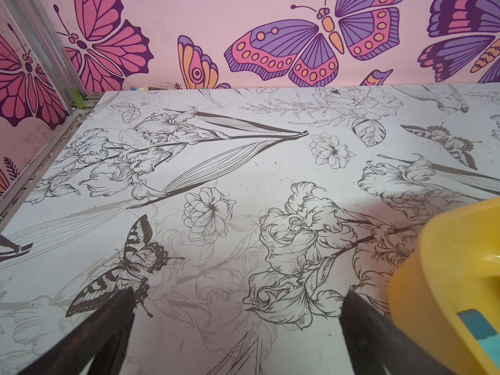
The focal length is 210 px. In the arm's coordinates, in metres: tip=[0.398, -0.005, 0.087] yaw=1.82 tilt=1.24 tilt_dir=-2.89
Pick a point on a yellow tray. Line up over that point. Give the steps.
Yellow tray: pixel (477, 264)
Where the gripper would land: (244, 340)
Gap right in the picture ≈ 0.199 m
Gap up in the picture ≈ 0.048 m
Picture right, in the arm's axes = (cos(yaw), sin(yaw)) = (cos(1.82), sin(1.82)) = (-0.247, 0.969)
Picture up, in the arm's axes = (-sin(yaw), cos(yaw)) = (-0.969, -0.247)
Move = gap right × picture right + gap up × picture up = 0.199 × (-0.247, 0.969) + 0.048 × (-0.969, -0.247) = (-0.096, 0.181) m
Goal = tip + move = (0.398, -0.005) + (-0.096, 0.181) = (0.302, 0.176) m
Length of the move = √((-0.096)² + 0.181²) = 0.205 m
Lined up to begin with (within 0.02 m)? 0.205 ≥ 0.02, so no
